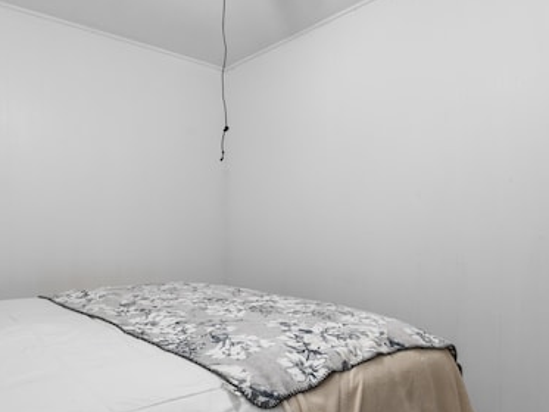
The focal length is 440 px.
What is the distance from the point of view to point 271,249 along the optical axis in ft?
10.5

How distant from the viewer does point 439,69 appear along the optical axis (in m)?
2.38

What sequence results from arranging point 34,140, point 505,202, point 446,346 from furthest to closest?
point 34,140, point 505,202, point 446,346

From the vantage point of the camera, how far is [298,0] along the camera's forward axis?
268cm

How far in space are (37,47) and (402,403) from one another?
9.00ft

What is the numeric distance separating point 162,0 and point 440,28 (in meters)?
1.54

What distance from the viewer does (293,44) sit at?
312cm

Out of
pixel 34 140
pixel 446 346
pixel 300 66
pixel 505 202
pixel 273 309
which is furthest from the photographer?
pixel 300 66

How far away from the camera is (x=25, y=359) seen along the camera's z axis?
1148 millimetres

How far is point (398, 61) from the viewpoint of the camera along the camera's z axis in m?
2.54

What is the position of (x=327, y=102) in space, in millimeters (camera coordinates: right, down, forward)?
(321, -645, 2889)

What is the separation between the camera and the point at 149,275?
309cm

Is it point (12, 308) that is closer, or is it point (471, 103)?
point (12, 308)

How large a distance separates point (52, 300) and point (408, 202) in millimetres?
1922

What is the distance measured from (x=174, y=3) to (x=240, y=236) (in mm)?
1678

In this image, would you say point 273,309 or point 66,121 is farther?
point 66,121

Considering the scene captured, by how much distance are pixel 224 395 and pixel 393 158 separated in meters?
1.83

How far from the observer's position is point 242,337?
1346mm

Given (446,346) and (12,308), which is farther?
(12,308)

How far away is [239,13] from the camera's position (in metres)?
2.85

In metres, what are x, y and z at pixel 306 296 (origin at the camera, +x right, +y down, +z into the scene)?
(0.21, 0.61, 2.95)

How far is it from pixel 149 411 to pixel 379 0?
2.49 m

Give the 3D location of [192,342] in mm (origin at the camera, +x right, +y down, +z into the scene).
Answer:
(-258, 424, 1327)
